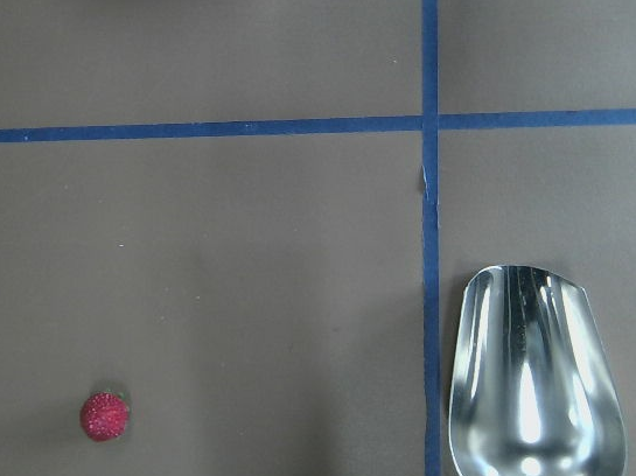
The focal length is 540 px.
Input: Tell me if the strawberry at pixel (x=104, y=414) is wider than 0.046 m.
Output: no
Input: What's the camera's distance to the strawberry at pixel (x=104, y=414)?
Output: 0.359 m
